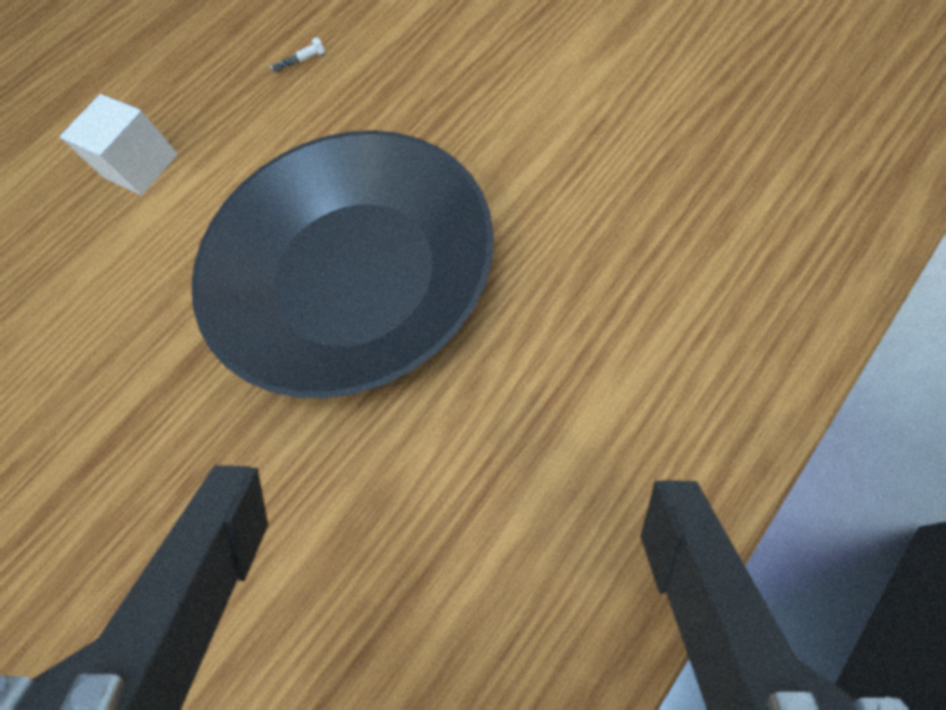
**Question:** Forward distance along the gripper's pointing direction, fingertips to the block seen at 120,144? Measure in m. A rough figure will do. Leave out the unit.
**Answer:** 0.22

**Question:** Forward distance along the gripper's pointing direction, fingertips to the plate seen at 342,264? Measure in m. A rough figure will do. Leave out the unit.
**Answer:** 0.17

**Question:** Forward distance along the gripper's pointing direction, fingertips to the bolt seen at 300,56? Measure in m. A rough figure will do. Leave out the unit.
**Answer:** 0.29

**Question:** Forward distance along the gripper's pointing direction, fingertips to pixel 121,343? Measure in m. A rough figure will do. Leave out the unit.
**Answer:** 0.15

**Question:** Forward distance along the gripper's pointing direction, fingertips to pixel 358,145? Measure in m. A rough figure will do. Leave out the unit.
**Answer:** 0.20

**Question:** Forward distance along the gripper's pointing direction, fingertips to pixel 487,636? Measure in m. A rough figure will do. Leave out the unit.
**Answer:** 0.03

